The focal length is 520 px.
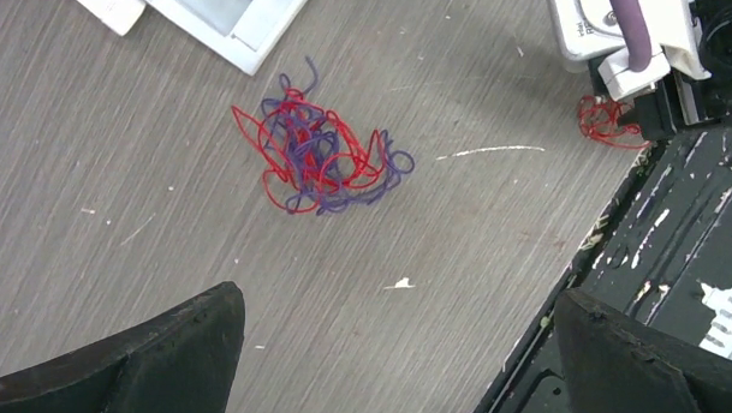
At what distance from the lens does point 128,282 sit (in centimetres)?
41.1

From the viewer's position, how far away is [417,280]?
1.279 feet

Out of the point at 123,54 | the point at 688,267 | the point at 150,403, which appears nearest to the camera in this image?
the point at 150,403

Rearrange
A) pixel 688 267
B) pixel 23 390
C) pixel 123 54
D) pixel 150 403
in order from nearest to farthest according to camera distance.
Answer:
pixel 23 390
pixel 150 403
pixel 688 267
pixel 123 54

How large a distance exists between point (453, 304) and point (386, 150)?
0.126 meters

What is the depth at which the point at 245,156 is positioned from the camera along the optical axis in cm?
39.6

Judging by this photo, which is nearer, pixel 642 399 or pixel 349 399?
pixel 642 399

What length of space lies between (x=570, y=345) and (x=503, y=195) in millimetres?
260

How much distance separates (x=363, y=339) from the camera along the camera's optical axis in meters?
0.397

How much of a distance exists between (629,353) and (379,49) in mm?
323

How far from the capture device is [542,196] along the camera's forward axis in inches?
14.84

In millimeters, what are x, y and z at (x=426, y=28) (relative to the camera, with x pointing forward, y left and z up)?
(378, -44, 128)

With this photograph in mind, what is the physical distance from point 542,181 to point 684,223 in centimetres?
11.1

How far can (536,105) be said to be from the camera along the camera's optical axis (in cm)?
37.3

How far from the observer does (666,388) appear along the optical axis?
80 mm

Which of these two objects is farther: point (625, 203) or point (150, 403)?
point (625, 203)

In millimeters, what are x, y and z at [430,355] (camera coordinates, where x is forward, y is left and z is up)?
(393, -50, -115)

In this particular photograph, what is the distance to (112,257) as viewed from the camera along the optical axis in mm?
411

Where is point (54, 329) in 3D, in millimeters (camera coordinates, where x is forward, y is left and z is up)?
(420, 243, -97)

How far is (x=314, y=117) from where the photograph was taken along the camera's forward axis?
389mm

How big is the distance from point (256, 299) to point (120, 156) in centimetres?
14.8

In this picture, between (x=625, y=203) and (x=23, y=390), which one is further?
(x=625, y=203)

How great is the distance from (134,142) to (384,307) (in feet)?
0.738
